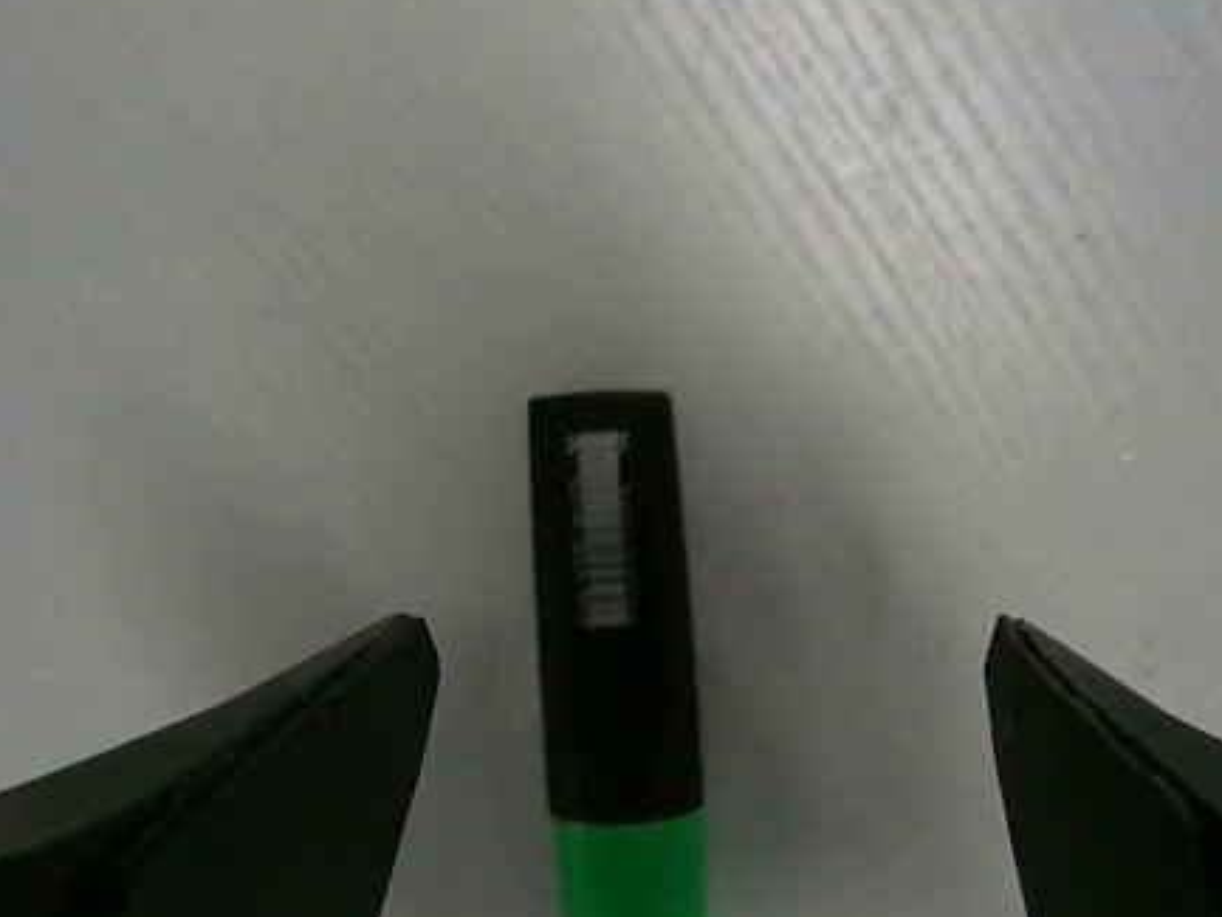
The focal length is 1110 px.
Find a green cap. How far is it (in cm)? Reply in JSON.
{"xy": [630, 878], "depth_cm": 18.9}
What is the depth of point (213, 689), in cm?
19.8
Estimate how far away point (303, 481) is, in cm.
19.0
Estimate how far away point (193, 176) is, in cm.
17.9
